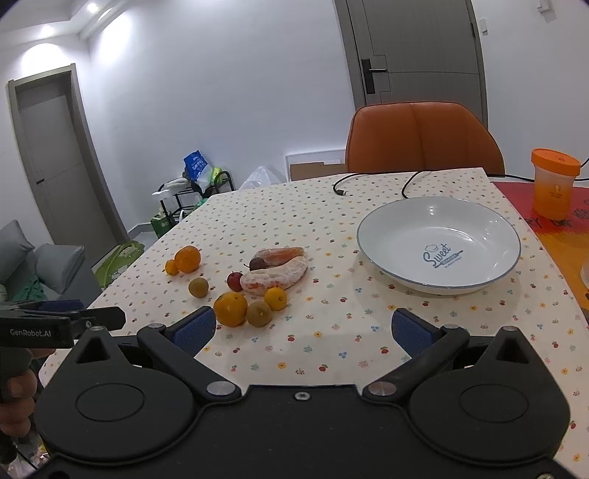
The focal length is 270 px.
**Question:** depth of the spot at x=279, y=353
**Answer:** approximately 244 millimeters

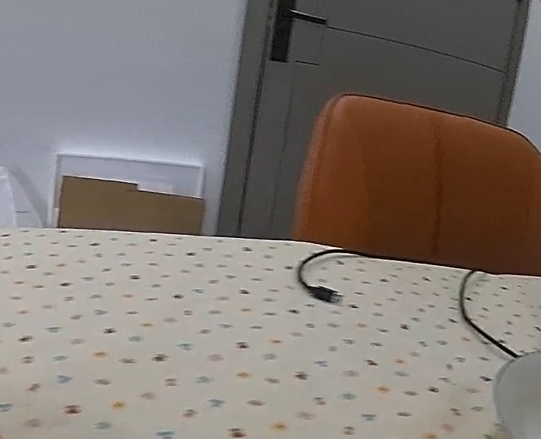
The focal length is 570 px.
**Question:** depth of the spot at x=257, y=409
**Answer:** approximately 304 millimeters

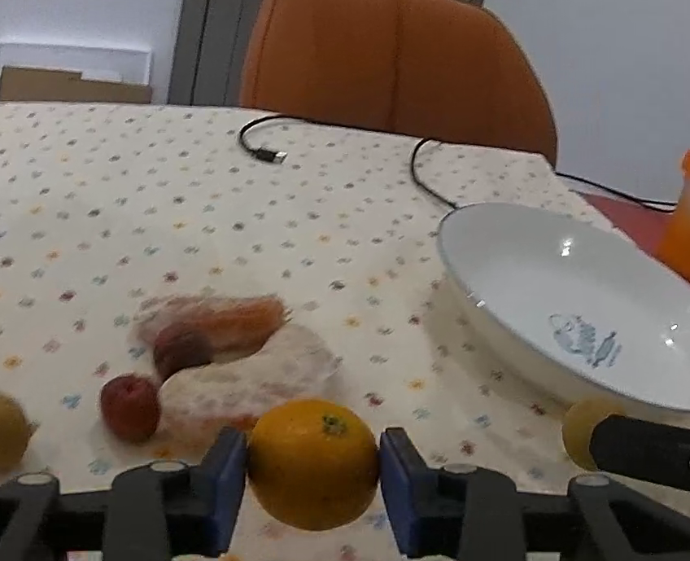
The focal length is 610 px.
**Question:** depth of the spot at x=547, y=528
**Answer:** approximately 93 millimeters

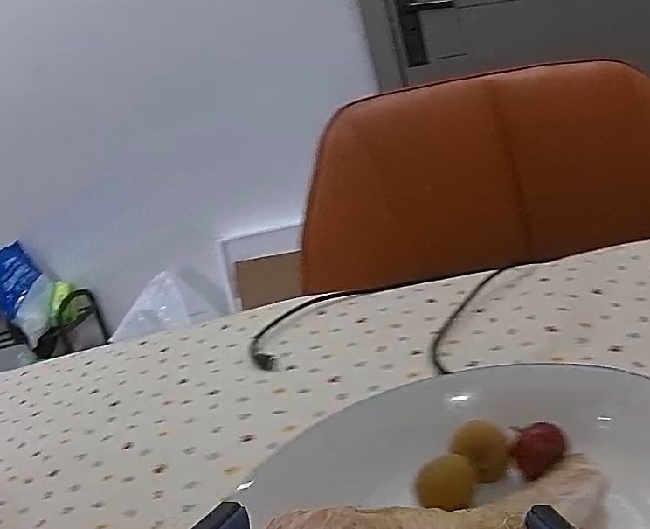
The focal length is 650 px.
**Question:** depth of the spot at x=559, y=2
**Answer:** approximately 1482 millimeters

